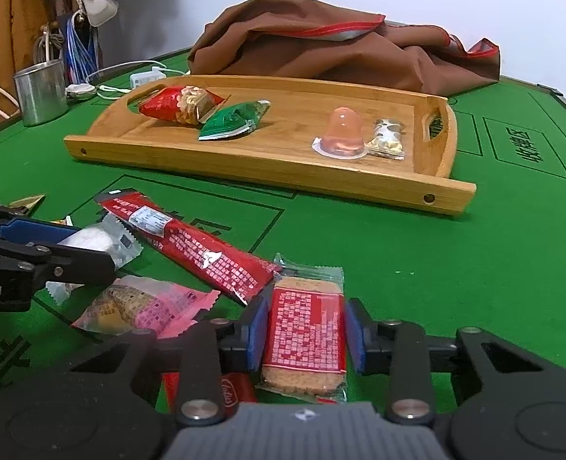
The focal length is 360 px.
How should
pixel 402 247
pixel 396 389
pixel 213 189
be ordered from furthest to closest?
pixel 213 189 → pixel 402 247 → pixel 396 389

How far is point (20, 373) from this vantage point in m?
0.14

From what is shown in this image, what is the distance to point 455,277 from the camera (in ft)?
0.64

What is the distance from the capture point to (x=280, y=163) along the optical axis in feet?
0.85

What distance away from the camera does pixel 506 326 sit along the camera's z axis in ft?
0.53

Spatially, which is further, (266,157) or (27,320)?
(266,157)

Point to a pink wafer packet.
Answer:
[141, 307]

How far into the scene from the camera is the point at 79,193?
0.921 ft

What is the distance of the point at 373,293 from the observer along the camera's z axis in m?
0.19

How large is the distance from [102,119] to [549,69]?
0.95 meters

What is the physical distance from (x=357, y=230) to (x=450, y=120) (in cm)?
15.3

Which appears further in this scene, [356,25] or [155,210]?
[356,25]

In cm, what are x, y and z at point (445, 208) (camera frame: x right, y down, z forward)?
(11.4, -1.5, 23.6)

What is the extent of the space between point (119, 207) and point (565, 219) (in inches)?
13.79

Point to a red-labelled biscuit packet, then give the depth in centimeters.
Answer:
(304, 331), 13.2 centimeters

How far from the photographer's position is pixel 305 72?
0.46 m

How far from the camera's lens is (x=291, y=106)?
41.3 centimetres

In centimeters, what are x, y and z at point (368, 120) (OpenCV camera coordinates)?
(9.2, -11.9, 37.4)

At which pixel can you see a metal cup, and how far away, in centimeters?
[40, 91], 43.9 centimeters

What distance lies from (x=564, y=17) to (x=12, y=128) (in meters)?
1.19
